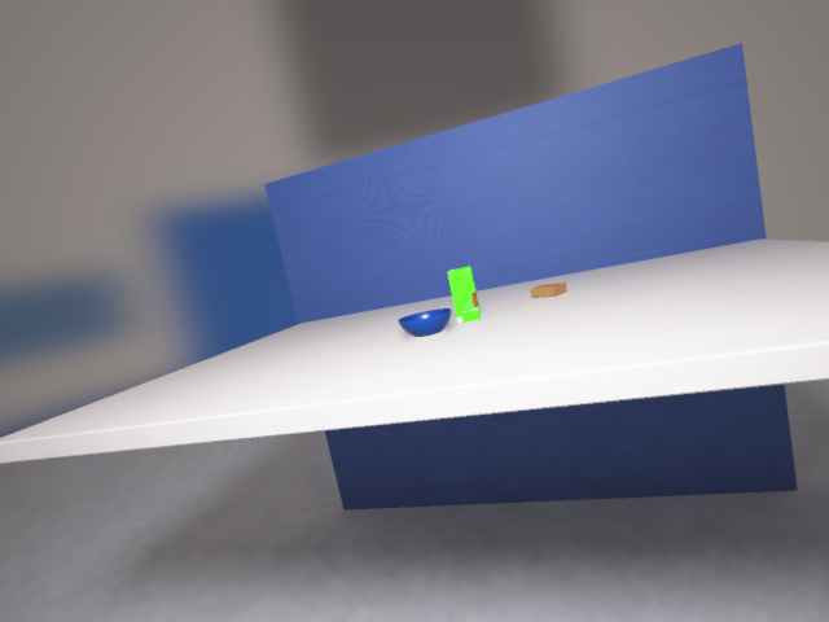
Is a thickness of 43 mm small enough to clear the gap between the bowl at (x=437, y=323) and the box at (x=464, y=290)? no
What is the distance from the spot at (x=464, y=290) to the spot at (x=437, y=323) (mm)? 97
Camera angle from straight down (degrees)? 84
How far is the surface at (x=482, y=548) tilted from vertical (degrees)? 90
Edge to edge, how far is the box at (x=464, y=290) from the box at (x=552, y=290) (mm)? 134
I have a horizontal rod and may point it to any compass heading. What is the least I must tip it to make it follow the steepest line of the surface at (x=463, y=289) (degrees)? 90
